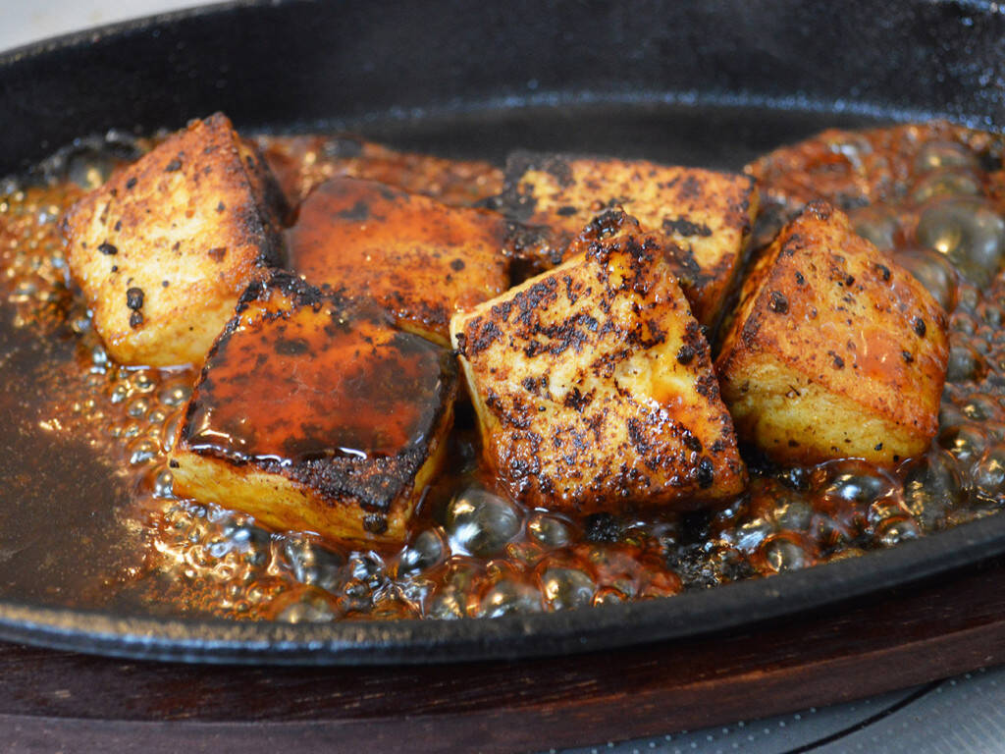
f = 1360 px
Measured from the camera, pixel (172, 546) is 17.4 cm away.
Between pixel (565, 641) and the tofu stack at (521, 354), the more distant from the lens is the tofu stack at (521, 354).
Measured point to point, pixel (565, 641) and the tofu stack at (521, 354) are 4.0 cm apart.
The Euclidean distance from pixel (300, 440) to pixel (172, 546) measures 2.4 cm.
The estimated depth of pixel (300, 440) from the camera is 16.5 cm.
